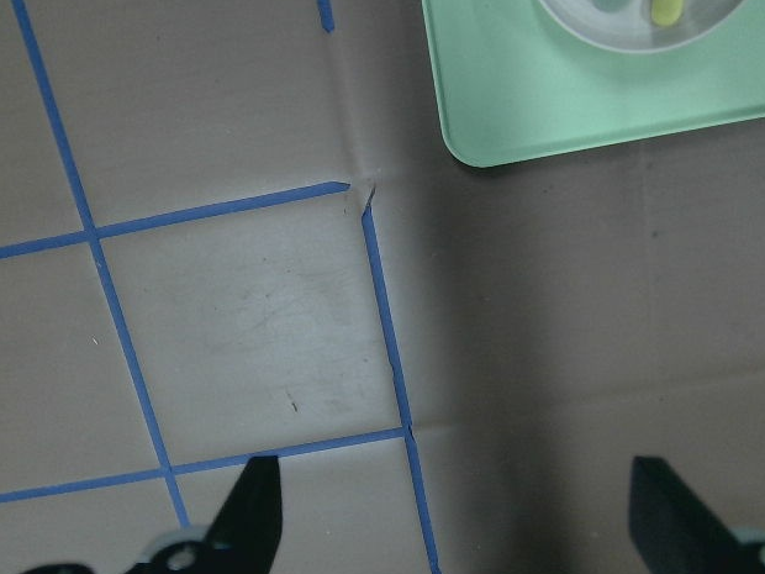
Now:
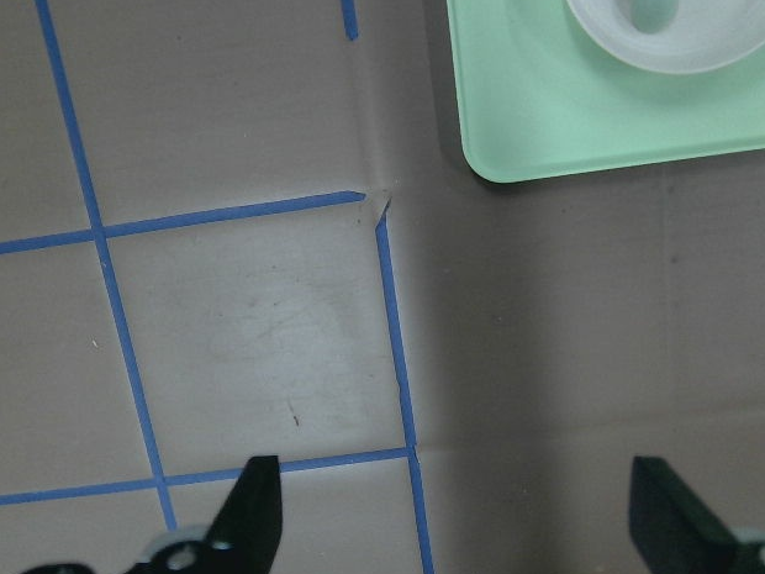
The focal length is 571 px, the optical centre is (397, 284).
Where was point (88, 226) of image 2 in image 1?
[80, 228]
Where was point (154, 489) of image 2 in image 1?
[162, 479]
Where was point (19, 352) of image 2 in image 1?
[22, 353]
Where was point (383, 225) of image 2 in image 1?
[368, 213]
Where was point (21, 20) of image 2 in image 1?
[2, 28]
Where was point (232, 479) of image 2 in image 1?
[236, 467]
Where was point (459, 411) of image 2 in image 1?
[452, 390]
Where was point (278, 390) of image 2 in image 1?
[275, 378]
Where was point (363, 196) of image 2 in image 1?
[347, 186]
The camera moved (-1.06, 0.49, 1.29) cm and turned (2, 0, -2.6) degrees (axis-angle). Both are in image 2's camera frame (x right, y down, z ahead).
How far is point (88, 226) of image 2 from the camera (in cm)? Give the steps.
In image 1: (80, 228)
Lens distortion: small
Without the rotation = (80, 228) rotated by (-2, 0, 2.6) degrees = (83, 234)
Shift in y = 234 - 226 = 8 px, too small to triangulate
Depth ≈ 48.1 cm
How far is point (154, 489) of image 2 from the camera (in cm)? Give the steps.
In image 1: (162, 479)
Lens distortion: small
Without the rotation = (162, 479) rotated by (-2, 0, 2.6) degrees = (150, 490)
Shift in x = 150 - 154 = -4 px, too small to triangulate
Depth ≈ 52.8 cm
